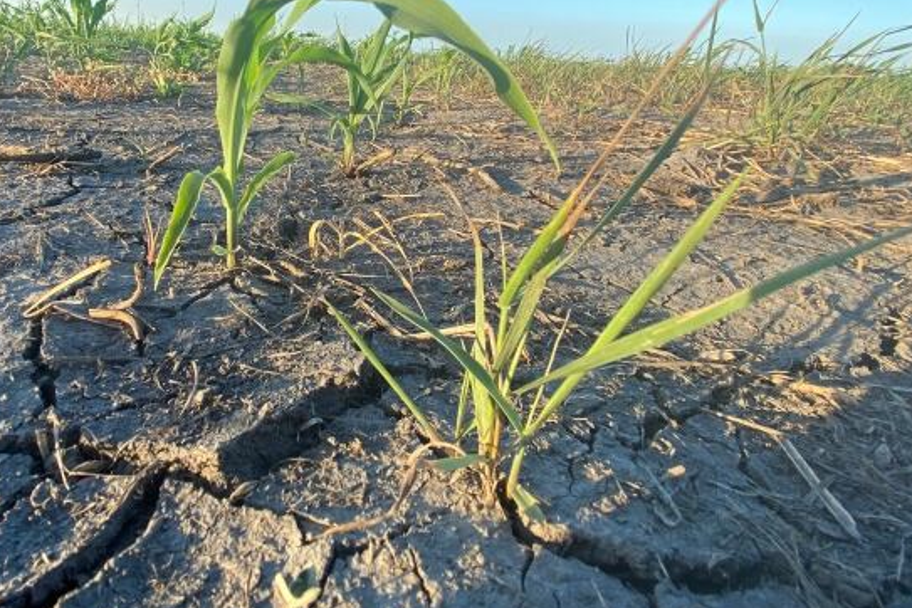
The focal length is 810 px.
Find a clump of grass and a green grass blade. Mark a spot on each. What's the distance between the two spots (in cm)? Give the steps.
Clump of grass: at (518, 308), depth: about 43.6 cm
Green grass blade: at (694, 321), depth: about 31.8 cm
Difference across the image: about 4.8 cm
Depth difference = 43.6 - 31.8 = 11.8 cm
Total distance = sqrt(difference across the image^2 + depth difference^2) = sqrt(4.8^2 + 11.8^2) = 12.7 cm
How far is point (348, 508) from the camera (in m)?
0.419
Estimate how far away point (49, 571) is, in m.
0.379
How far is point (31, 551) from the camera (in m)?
0.387
